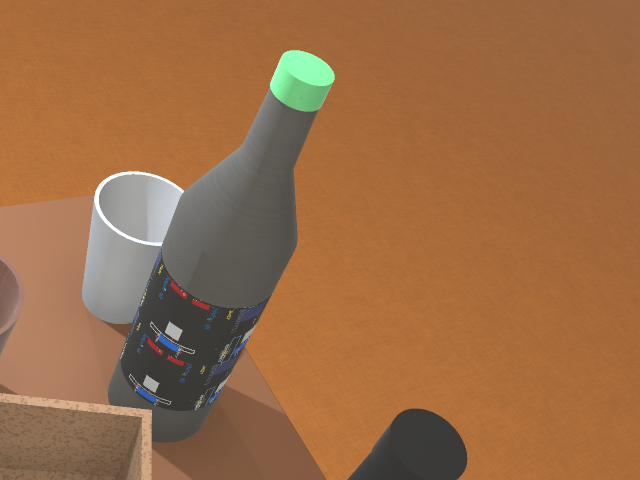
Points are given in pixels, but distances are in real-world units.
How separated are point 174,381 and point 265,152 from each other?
0.182 meters

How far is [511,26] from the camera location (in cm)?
306.9

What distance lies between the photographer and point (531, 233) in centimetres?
218.7

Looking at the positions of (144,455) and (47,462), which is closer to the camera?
(144,455)

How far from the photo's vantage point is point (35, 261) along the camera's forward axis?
27.25 inches

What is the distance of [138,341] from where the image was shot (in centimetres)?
57.4

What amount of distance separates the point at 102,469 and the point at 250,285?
0.171 meters

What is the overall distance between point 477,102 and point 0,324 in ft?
7.098

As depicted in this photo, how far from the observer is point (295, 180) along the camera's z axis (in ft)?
6.464

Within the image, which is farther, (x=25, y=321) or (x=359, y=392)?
(x=359, y=392)

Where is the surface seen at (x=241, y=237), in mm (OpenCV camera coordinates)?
(-44, -1, 497)

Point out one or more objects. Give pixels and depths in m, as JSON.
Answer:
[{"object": "cup", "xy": [120, 253], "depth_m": 0.617}]

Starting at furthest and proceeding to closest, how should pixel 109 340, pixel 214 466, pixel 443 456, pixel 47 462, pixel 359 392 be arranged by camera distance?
pixel 359 392
pixel 109 340
pixel 214 466
pixel 47 462
pixel 443 456

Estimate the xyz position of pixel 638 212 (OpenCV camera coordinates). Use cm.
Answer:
(89.8, -7.8, 247.4)

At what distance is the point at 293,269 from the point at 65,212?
3.398ft

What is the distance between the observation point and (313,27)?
250.9 cm

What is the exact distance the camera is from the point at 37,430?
53.6 cm

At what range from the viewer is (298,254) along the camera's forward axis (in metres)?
1.799
